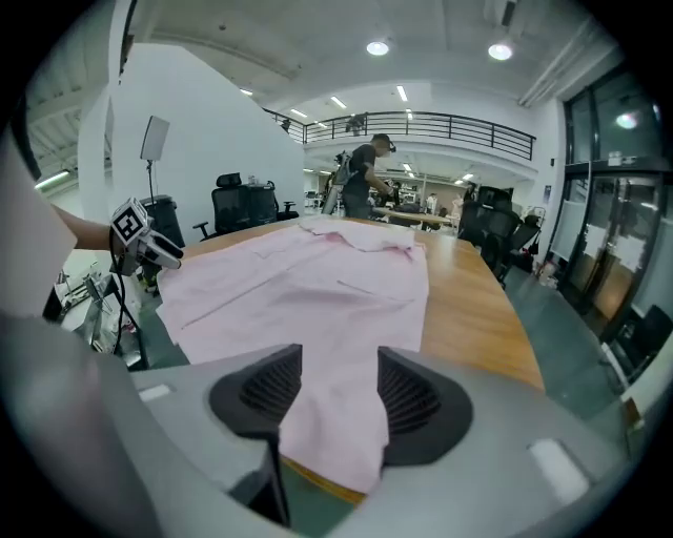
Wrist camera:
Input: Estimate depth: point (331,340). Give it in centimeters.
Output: approximately 18.3 centimeters
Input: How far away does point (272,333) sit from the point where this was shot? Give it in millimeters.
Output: approximately 189 millimeters
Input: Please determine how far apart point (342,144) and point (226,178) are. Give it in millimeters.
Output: approximately 4720 millimeters
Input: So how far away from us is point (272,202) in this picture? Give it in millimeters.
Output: approximately 2530 millimeters
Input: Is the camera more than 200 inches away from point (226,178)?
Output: no
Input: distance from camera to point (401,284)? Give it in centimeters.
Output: approximately 31.3 centimeters
